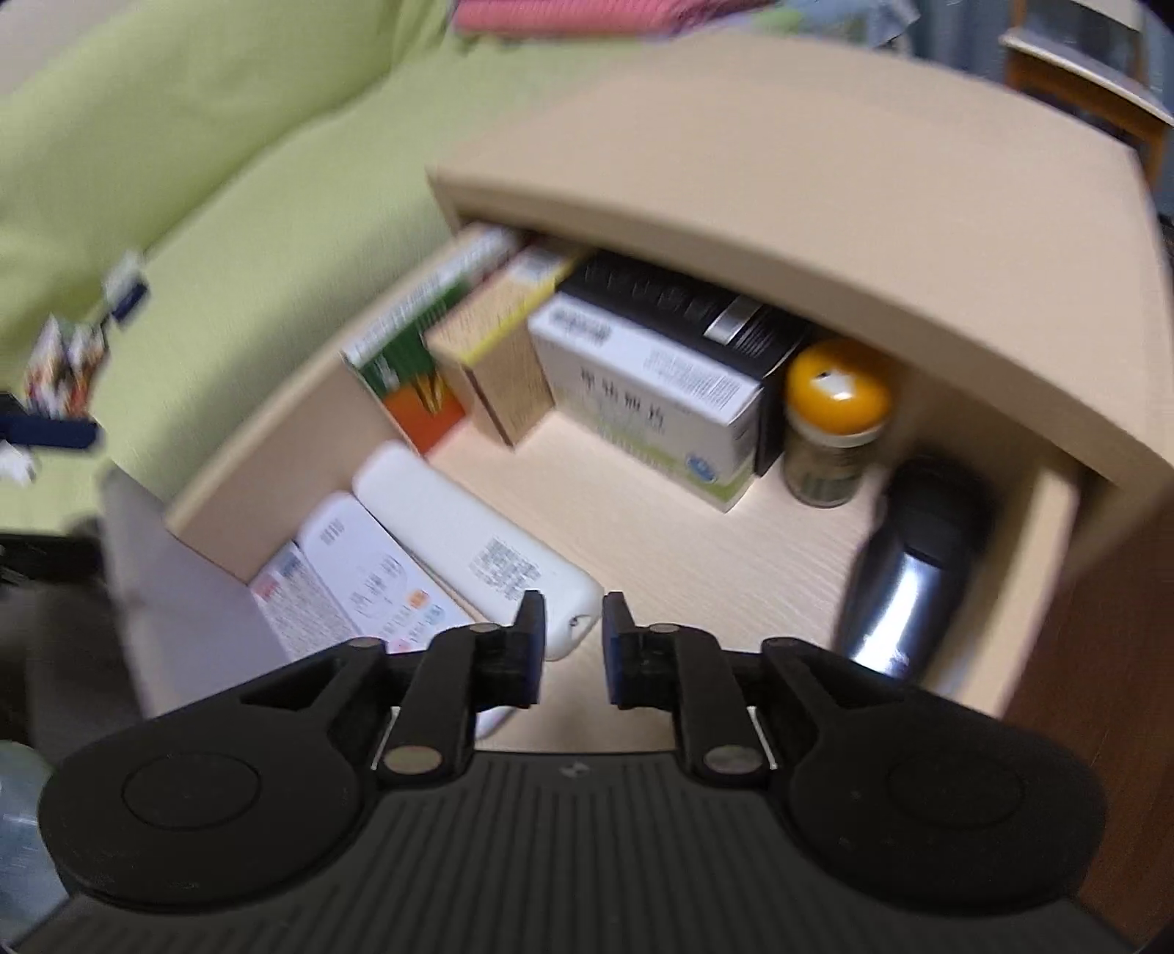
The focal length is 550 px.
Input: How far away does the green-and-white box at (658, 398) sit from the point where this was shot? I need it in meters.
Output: ~0.235 meters.
